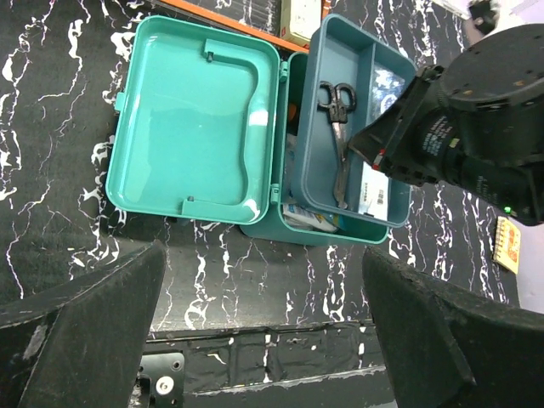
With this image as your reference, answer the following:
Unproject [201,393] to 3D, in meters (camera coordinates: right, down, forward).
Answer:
(-0.077, 0.224, 0.397)

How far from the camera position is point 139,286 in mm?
120

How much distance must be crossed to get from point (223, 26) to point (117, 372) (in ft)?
1.60

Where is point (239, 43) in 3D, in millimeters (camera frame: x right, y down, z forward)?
(-31, -186, 380)

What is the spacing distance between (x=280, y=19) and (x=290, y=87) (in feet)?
0.67

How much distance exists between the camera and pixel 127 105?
1.104 feet

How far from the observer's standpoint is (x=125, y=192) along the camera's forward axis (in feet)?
1.06

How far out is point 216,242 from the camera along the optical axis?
1.429 ft

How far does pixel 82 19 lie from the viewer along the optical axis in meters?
0.40

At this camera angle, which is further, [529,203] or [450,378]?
[529,203]

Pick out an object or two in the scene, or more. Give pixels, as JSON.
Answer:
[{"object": "blue-grey divided tray", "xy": [310, 161]}]

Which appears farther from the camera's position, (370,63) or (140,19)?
(140,19)

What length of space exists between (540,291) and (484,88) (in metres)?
0.80

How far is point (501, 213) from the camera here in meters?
0.75

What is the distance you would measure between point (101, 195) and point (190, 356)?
0.22m

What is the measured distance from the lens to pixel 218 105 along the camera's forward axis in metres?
0.37

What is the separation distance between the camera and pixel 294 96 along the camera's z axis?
1.333ft

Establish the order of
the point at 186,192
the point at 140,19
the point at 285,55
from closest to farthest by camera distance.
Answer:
the point at 186,192 < the point at 140,19 < the point at 285,55
